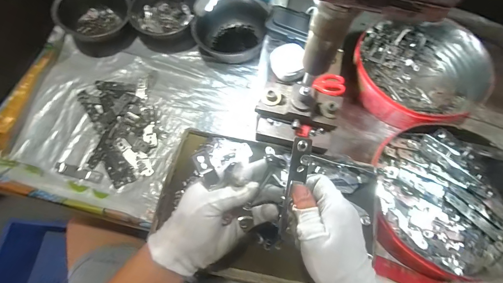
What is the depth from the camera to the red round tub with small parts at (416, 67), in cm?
51.5
